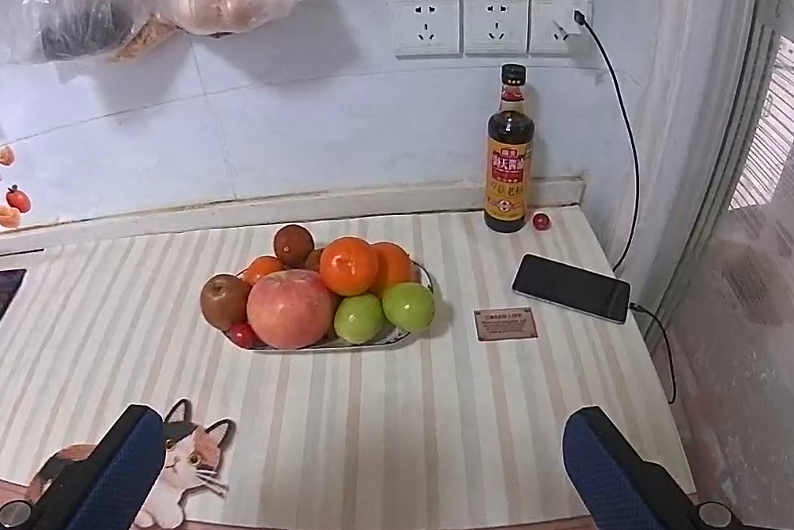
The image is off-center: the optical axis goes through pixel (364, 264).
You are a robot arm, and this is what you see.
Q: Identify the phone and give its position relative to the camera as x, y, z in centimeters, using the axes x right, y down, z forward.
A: (27.8, 2.3, 60.2)
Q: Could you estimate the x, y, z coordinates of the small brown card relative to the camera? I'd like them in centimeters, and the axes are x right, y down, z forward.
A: (17.9, 6.6, 58.2)
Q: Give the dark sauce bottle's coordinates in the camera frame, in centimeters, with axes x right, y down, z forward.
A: (19.5, -15.0, 61.4)
